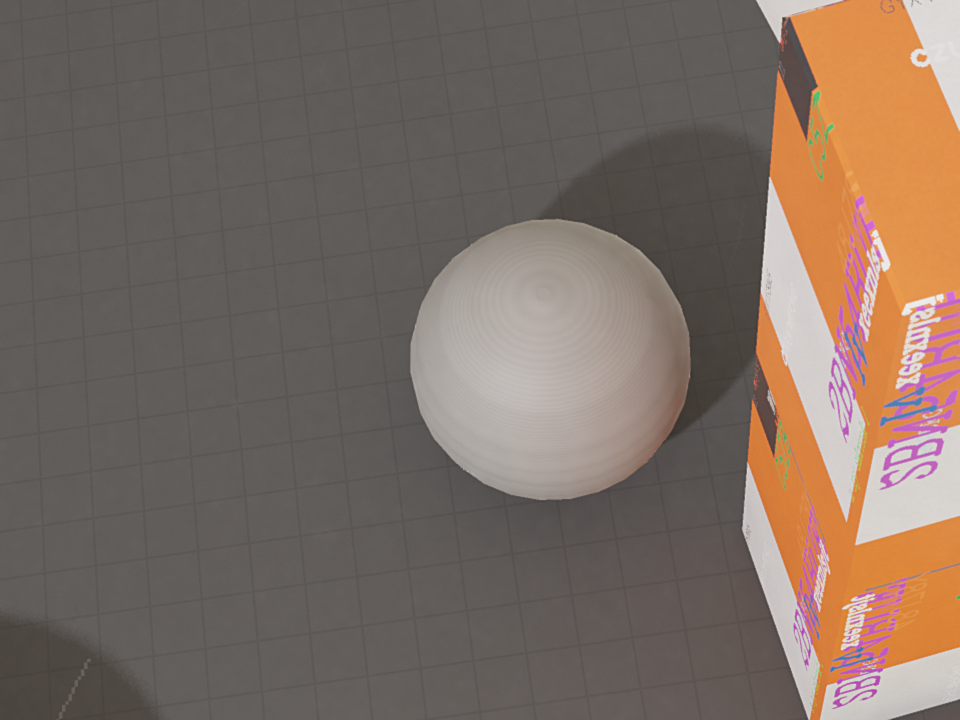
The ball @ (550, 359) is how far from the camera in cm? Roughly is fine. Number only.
43

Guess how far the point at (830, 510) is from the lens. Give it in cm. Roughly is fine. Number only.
37

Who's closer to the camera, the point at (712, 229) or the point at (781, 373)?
point at (781, 373)

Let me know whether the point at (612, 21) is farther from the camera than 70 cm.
Nope.

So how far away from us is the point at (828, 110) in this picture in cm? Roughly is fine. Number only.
29

